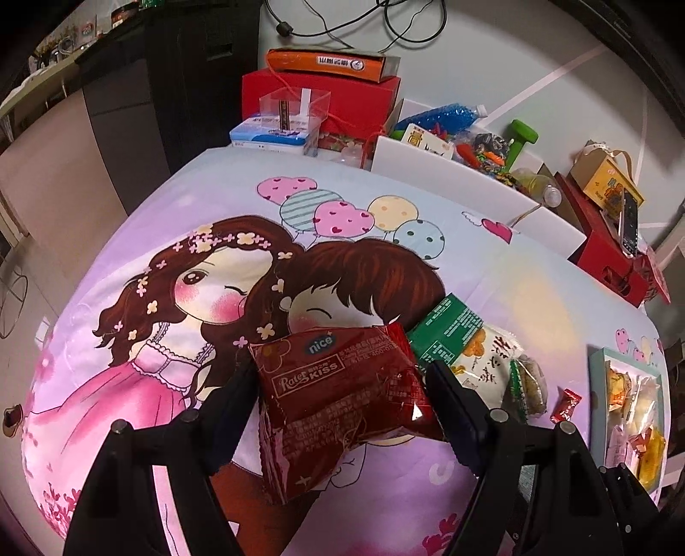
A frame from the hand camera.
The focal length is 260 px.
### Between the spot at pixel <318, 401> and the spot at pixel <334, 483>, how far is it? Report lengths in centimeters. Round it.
Approx. 10 cm.

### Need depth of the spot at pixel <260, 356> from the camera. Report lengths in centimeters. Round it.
Approx. 10 cm.

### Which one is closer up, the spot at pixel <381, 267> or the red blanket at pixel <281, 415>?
No red blanket in view.

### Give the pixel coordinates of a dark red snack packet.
<343, 398>

